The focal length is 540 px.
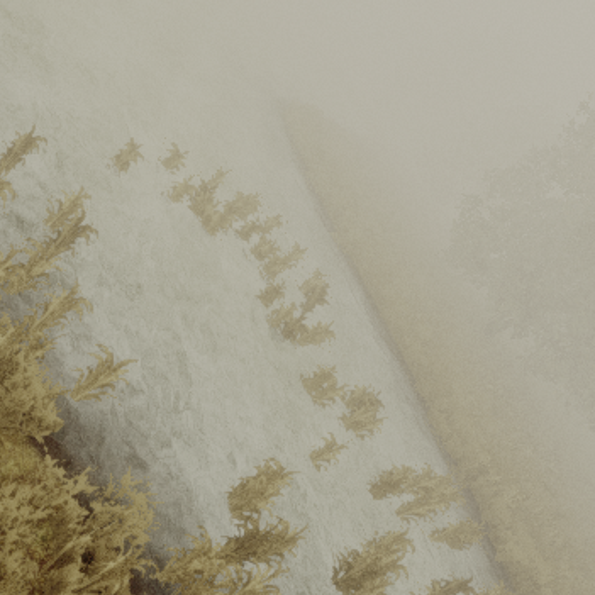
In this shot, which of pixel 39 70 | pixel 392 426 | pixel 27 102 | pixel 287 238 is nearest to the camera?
pixel 27 102

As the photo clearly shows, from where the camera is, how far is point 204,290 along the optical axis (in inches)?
357

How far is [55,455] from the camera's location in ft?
14.5

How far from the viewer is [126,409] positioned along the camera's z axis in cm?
561

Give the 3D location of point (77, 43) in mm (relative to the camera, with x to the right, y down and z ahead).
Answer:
(-4666, -5388, 10865)

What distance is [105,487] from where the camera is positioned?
4729 millimetres

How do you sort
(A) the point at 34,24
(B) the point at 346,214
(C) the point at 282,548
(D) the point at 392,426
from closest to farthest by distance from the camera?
(C) the point at 282,548
(A) the point at 34,24
(D) the point at 392,426
(B) the point at 346,214

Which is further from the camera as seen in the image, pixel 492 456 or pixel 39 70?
pixel 492 456

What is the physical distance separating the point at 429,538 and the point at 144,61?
501 inches

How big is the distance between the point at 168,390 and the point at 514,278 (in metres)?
23.6

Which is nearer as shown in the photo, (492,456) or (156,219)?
(156,219)

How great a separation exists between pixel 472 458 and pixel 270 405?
24.4 feet

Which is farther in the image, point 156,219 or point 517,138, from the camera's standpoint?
point 517,138

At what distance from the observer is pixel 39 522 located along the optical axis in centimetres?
393

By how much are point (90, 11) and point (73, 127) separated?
614 cm

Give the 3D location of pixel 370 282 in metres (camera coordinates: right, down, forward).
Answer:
(2.10, -0.46, 17.35)

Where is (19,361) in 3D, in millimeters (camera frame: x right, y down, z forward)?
(-2178, 506, 3934)

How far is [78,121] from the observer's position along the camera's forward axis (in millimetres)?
8858

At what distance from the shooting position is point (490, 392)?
1972 centimetres

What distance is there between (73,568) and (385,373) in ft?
35.9

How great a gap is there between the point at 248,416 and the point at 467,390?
11.4m
